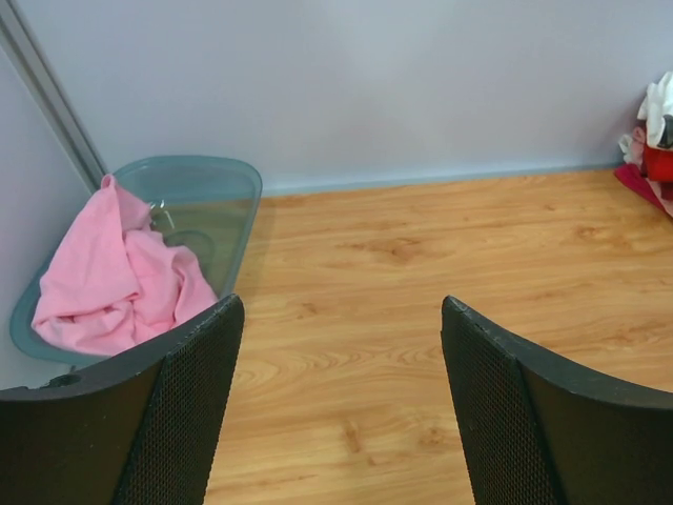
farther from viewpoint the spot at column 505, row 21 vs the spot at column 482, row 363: the spot at column 505, row 21
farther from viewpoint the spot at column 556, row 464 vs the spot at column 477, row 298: the spot at column 477, row 298
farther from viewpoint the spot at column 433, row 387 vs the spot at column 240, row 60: the spot at column 240, row 60
